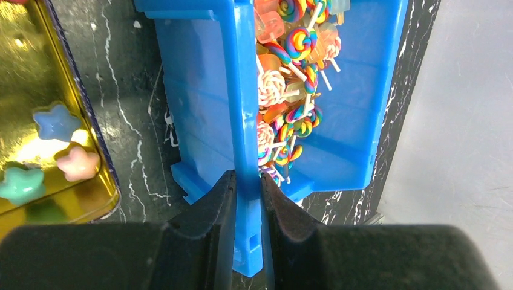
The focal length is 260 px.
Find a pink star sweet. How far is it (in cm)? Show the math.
Pixel: (77, 164)
Edge pixels: (69, 151), (90, 177)
Apparent span = √((90 - 69)² + (177 - 151)²) = 33 px
Actual span ≈ 2.2 cm
Depth = focal length × actual span / apparent span = 260 × 2.2 / 33 = 17.3 cm
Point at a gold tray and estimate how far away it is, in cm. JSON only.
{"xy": [38, 81], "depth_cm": 14.9}
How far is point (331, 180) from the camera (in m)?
0.28
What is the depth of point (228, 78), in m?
0.11
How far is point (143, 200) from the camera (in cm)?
22.8
